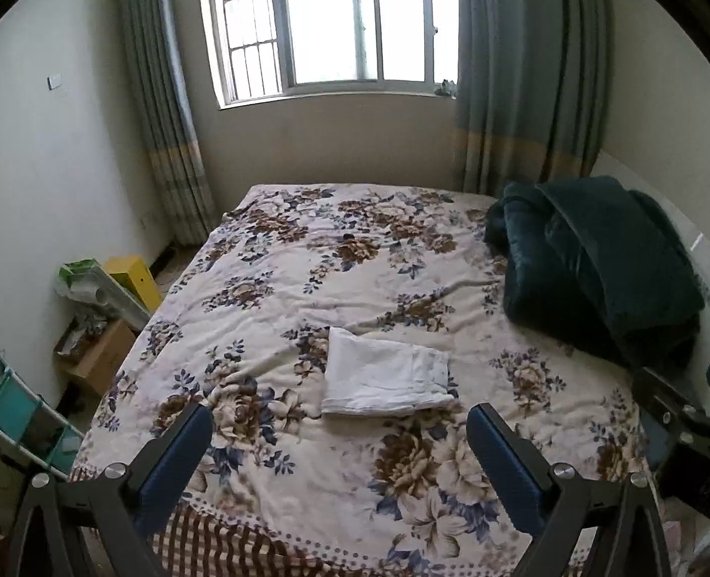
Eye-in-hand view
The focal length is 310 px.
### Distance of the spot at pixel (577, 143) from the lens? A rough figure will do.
Approx. 127 centimetres

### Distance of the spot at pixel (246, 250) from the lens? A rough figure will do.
Approx. 116 centimetres

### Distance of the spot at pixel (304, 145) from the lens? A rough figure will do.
Approx. 172 centimetres

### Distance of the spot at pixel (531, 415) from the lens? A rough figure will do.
Approx. 64 centimetres

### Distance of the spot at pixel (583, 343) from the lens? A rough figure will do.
Approx. 76 centimetres

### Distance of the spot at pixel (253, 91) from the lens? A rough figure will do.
Approx. 167 centimetres

